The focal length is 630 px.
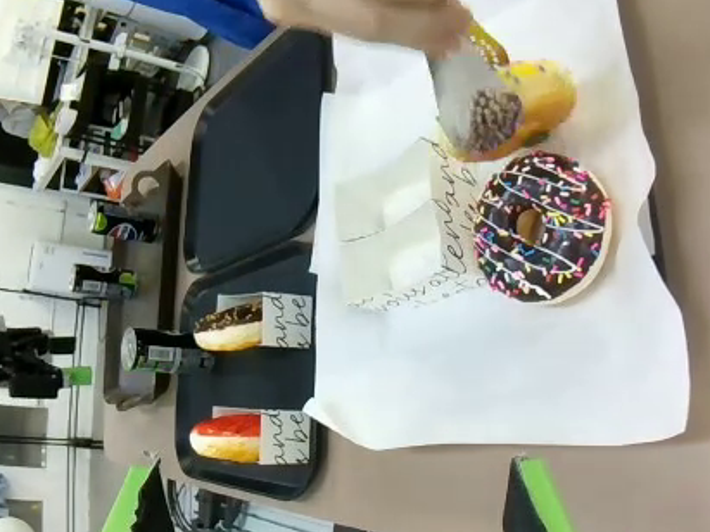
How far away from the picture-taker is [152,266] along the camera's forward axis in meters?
0.899

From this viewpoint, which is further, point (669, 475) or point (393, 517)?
point (393, 517)

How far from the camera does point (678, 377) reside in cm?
30.2

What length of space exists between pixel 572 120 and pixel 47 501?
3.197m

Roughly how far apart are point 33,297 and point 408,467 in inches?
120.17

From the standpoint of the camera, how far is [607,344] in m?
0.344

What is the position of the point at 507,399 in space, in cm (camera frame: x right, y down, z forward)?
(10.0, 8.6, 39.6)

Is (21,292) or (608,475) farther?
(21,292)

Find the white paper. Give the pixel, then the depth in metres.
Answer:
(491, 370), 0.410 metres

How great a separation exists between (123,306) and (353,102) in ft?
1.987

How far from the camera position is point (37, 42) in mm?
2167

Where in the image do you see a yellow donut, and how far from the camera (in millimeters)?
(532,87), 354 millimeters

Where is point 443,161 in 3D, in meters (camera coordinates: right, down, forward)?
(0.062, -0.073, 0.436)

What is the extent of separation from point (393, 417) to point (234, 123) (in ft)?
1.518

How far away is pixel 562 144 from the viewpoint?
383mm

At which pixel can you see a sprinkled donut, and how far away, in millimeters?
[543, 228], 372 millimeters

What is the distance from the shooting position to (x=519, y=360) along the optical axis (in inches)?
15.54

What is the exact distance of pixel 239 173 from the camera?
74.3 centimetres

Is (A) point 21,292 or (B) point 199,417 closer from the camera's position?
(B) point 199,417

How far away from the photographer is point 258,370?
25.49 inches
